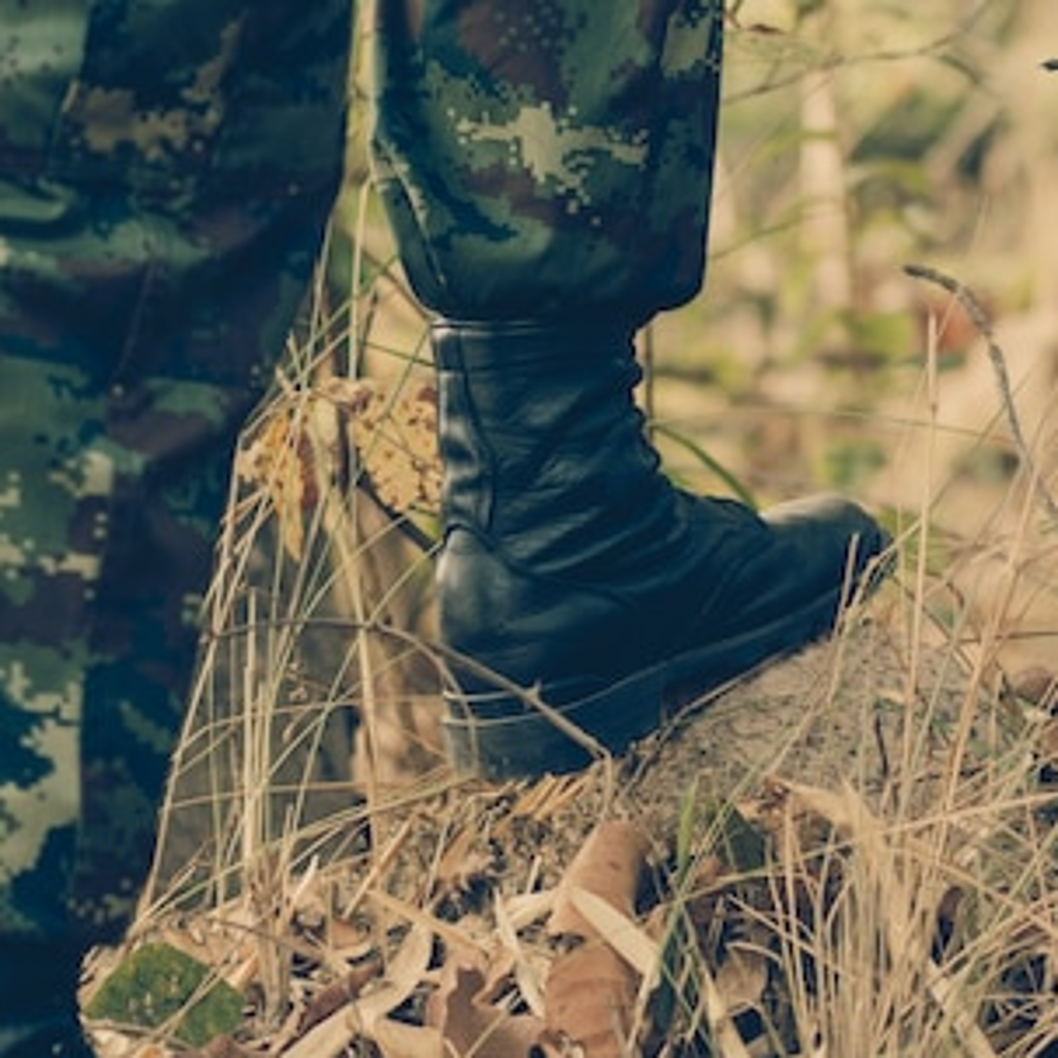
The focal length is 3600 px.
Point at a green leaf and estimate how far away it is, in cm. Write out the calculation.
Position in the image: (169, 996)
Edge pixels: (99, 986), (246, 1010)
Size in pixels = sqrt((246 - 99)**2 + (1010 - 986)**2) = 149 px
Physical size ~ 7.2 cm
Distance from the camera = focal length * physical size / size in pixels = 3600 * 7.2 / 149 = 174.0 cm
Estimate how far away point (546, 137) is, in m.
1.636
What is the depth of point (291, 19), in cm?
143.8
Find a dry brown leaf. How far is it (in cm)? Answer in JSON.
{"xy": [598, 982], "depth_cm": 166.8}
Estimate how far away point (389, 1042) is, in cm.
171.7
